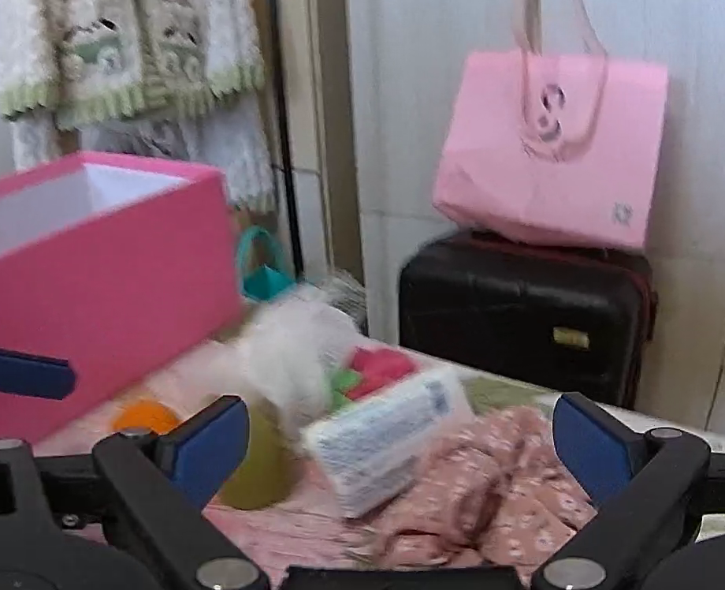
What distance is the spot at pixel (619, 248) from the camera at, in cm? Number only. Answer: 72.1
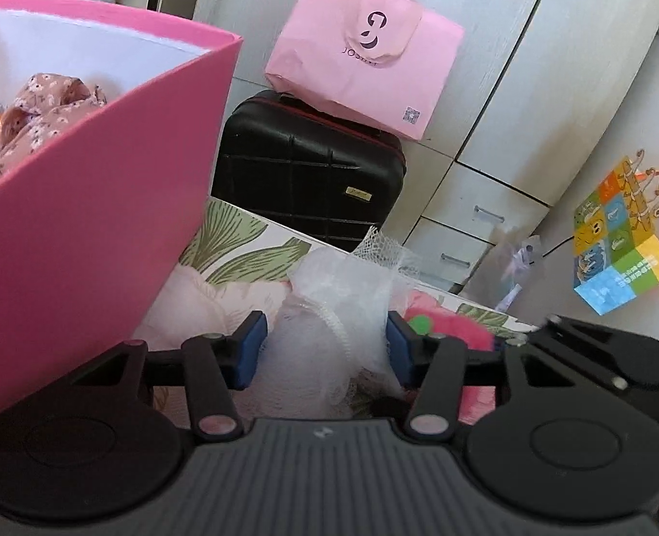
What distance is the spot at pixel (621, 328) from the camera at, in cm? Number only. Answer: 52.7
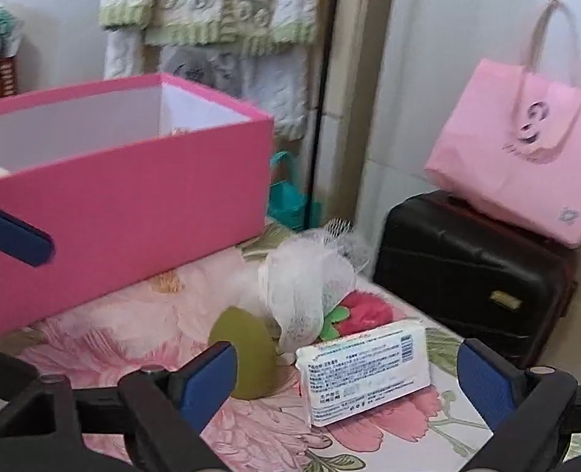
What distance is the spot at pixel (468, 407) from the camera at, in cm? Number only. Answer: 25.7
